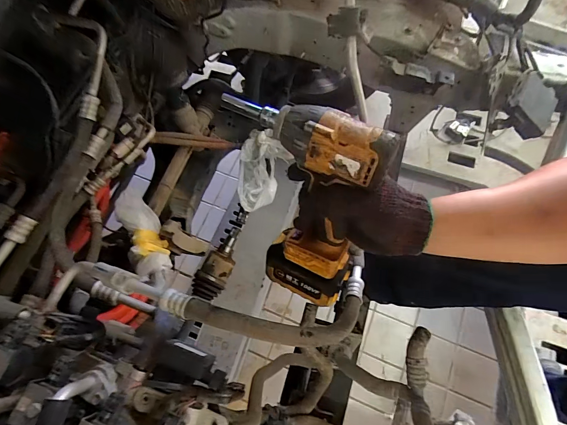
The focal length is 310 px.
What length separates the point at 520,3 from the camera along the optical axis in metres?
1.251

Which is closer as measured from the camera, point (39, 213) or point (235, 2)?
point (39, 213)

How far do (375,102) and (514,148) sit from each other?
67.6 centimetres

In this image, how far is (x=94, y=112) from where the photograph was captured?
1.511 ft

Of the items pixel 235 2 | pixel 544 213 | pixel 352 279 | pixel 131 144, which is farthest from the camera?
pixel 235 2

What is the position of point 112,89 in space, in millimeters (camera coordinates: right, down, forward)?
(-273, -197, 500)

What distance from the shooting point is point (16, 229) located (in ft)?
1.344

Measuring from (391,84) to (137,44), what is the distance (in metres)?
0.608

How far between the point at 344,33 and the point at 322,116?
0.156 m

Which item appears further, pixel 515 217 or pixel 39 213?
pixel 39 213

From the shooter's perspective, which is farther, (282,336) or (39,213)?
(39,213)

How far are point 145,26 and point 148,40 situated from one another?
0.033 m

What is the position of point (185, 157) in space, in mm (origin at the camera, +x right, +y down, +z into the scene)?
(-283, -158, 903)

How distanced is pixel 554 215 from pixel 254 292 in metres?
0.980

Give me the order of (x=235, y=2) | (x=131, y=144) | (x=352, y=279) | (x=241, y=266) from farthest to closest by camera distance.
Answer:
(x=241, y=266), (x=235, y=2), (x=131, y=144), (x=352, y=279)

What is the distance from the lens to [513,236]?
315mm

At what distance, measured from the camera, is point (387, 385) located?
52.7cm

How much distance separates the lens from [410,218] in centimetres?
32.1

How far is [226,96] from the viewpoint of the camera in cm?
36.7

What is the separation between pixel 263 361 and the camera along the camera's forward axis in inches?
60.34

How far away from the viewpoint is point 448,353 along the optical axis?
1.441 metres

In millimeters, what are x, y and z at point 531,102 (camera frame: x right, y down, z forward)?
(527, -234, 664)

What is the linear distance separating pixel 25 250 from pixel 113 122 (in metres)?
0.230
